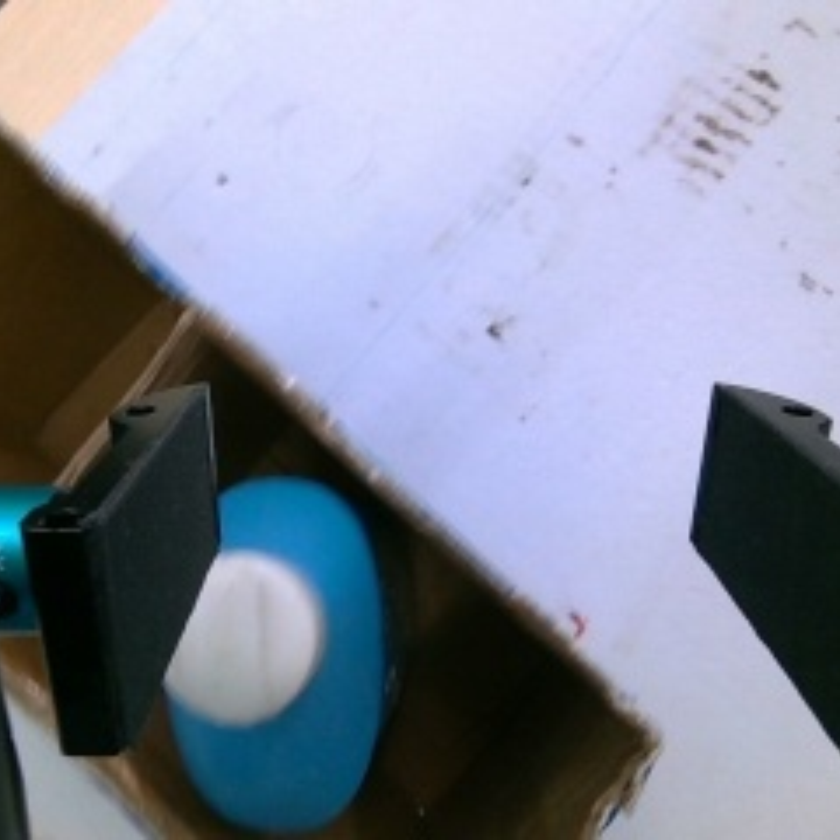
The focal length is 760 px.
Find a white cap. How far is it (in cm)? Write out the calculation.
Pixel: (250, 649)
Edge pixels: (219, 723), (285, 565)
Size in pixels = √((285 − 219)² + (723 − 565)²) = 171 px
Real size ≈ 3.4 cm
Distance from the camera = focal length × real size ÷ size in pixels = 760 × 3.4 ÷ 171 = 15.1 cm
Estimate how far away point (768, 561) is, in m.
0.093
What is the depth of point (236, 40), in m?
0.389
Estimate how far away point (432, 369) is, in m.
0.352
